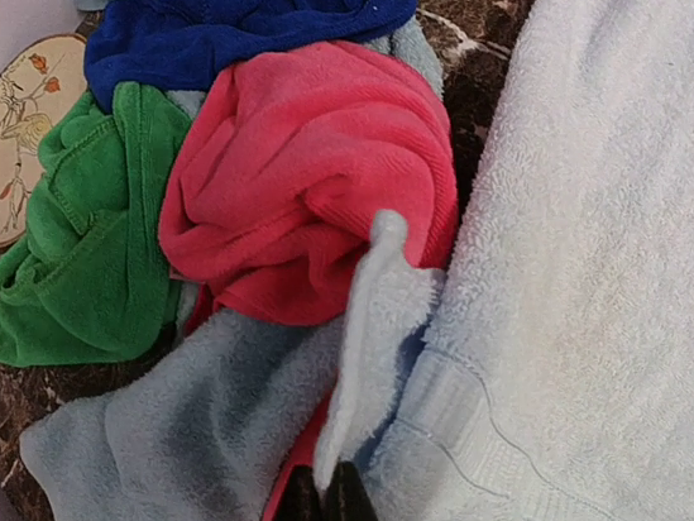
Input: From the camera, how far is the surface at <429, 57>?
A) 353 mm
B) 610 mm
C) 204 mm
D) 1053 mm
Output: C
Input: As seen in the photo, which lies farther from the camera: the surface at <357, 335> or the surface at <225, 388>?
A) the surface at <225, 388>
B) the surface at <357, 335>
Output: A
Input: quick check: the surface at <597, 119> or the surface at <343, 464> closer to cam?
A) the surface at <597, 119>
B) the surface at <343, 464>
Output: B
